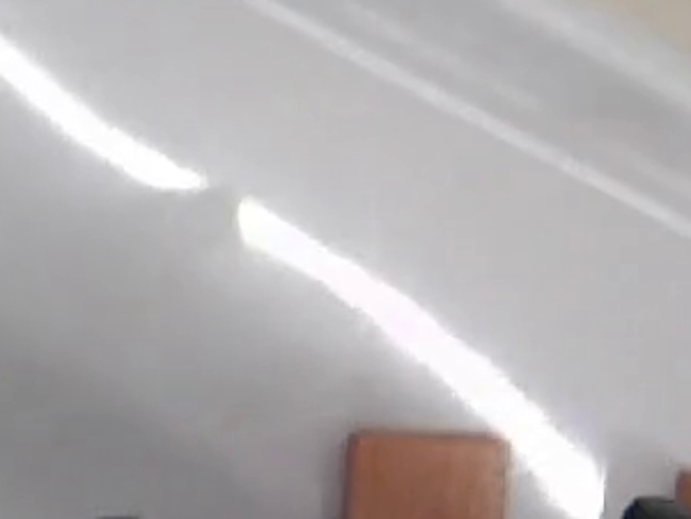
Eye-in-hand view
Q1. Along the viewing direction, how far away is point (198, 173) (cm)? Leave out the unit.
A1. 17

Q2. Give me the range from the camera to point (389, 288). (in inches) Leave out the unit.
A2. 7

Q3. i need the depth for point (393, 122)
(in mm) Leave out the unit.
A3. 178

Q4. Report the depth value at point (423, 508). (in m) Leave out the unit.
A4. 0.18

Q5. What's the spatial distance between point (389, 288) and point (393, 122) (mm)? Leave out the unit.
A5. 26

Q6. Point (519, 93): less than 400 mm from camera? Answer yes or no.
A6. yes

